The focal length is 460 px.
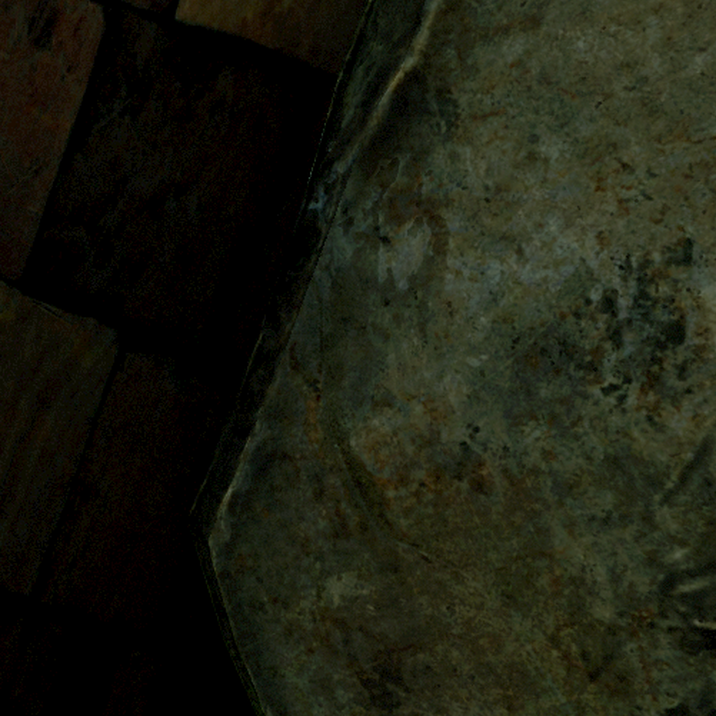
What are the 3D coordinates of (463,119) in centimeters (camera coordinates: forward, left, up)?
(96, -24, 53)

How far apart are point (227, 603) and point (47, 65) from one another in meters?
1.99

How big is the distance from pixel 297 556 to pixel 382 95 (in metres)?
1.13

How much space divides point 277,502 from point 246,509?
0.29 ft

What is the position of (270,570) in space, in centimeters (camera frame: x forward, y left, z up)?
(122, 21, -52)

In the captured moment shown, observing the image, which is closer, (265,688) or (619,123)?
(619,123)

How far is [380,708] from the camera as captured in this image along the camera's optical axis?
45.4 inches

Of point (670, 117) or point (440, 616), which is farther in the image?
point (440, 616)

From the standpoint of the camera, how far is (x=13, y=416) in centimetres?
196

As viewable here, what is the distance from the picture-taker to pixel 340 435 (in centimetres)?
115

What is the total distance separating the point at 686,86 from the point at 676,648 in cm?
114

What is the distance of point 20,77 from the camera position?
1.78 metres

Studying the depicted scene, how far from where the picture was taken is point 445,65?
959 mm

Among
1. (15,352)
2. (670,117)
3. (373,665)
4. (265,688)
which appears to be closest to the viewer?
(670,117)

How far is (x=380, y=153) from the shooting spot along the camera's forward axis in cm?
104

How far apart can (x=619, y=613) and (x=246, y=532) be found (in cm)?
88

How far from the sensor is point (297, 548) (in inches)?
47.2

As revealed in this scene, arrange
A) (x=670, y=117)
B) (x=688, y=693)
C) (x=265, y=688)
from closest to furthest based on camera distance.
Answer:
1. (x=670, y=117)
2. (x=688, y=693)
3. (x=265, y=688)

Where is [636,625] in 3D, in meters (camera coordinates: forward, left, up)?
(0.96, -0.59, -0.55)

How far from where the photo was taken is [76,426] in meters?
1.92

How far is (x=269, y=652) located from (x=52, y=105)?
2012 millimetres

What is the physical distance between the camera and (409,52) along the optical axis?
0.97 metres

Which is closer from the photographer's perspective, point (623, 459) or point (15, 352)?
point (623, 459)
